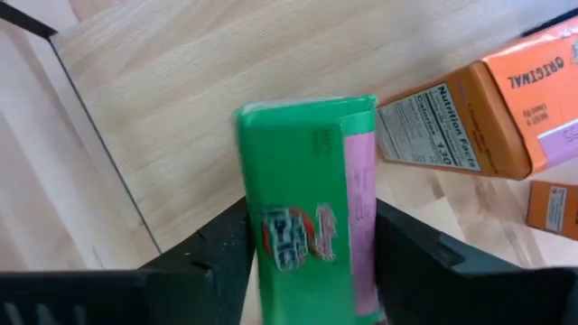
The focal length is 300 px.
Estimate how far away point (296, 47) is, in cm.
21.2
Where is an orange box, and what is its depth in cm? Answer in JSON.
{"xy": [484, 122], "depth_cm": 9.7}
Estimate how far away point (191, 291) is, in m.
0.05
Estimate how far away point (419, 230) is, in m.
0.08
